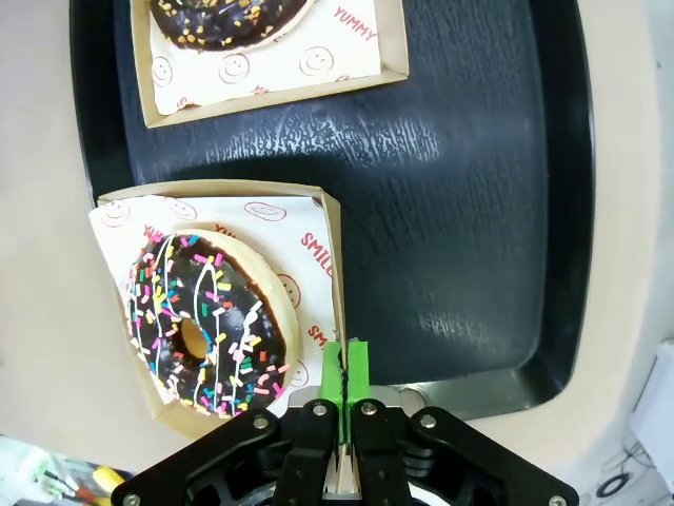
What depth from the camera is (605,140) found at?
0.19 metres

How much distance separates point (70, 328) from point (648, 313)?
1.542 feet

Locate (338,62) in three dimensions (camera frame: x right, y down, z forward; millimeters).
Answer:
(0, -100, 175)

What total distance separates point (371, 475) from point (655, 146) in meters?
0.26

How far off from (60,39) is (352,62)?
21.1 centimetres

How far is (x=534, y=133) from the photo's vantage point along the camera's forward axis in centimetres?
18.7

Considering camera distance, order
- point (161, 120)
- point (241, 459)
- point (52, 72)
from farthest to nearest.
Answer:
point (52, 72)
point (161, 120)
point (241, 459)

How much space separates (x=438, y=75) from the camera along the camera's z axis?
0.18 metres

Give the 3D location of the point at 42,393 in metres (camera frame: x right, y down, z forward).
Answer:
(-0.316, 0.141, 0.303)

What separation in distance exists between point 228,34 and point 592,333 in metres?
0.30

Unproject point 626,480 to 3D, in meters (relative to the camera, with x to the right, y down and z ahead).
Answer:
(1.580, 1.198, 1.406)

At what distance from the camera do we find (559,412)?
0.26 m

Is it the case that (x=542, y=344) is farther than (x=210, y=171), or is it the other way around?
(x=542, y=344)

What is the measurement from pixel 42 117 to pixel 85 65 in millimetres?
73

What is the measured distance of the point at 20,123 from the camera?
8.13 inches

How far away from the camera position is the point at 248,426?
94 millimetres

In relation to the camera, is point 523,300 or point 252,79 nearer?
point 252,79

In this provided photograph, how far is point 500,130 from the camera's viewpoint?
0.618 feet

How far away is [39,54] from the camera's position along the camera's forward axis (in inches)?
7.38

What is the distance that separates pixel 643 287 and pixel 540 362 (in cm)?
10.1

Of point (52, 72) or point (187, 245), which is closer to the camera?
point (187, 245)

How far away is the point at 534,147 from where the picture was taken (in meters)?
0.19

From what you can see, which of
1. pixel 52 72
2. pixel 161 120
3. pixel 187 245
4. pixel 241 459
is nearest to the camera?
pixel 241 459
